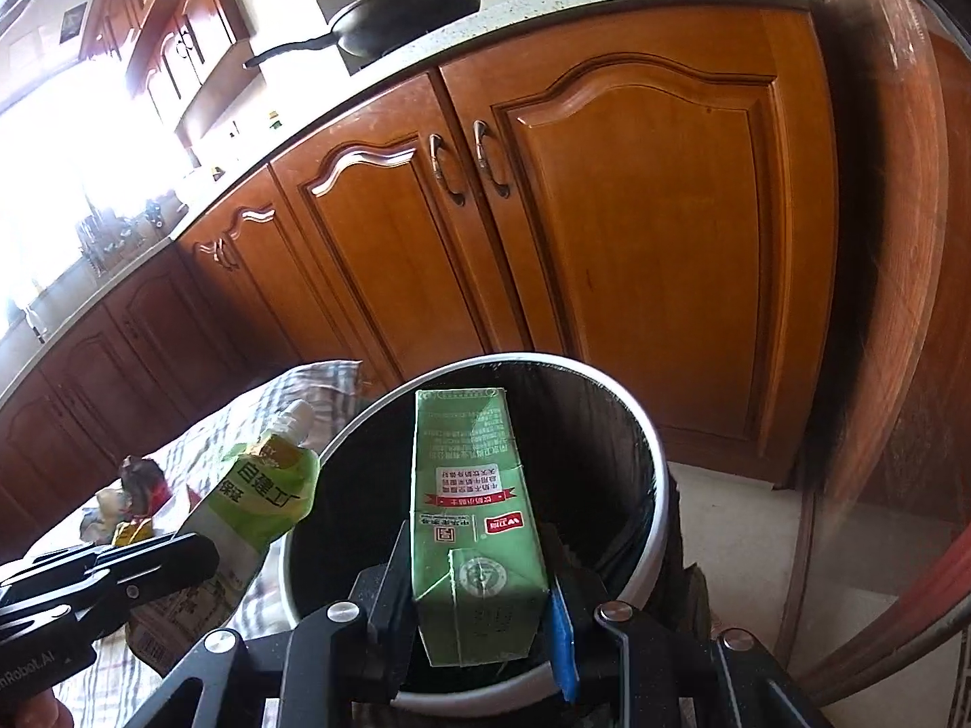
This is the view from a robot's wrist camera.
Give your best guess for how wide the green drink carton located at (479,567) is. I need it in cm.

3.1

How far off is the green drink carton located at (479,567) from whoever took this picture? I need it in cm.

9.3

